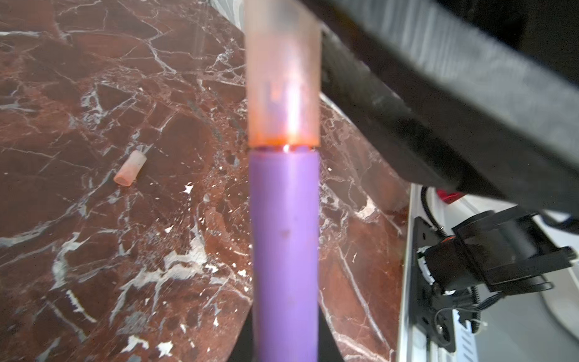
Operator: Camera distance of the spot at pixel (529, 345)? Roughly is fine. Tell me briefly.
Robot: It's about 37 cm away.
Operator: Please report the distance between the lens and the spot at pixel (156, 28). Roughly is fine. Tell me briefly.
Robot: It's 39 cm away.
Operator: Determine whether the spot at pixel (429, 245) or the spot at pixel (414, 351) is closer to the camera. Tell me briefly.
Robot: The spot at pixel (414, 351) is closer.
Operator: Is the spot at pixel (418, 305) in excess of 10 cm from the lens?
Robot: yes
Operator: Can you estimate how far the spot at pixel (392, 345) is from the spot at pixel (429, 245)? Roughly is fine. Tell me briefly.
Robot: I get 37 cm.
Operator: Which of the spot at pixel (224, 88) and the spot at pixel (392, 345) is the camera farther from? Tell me briefly.
Robot: The spot at pixel (224, 88) is deeper.
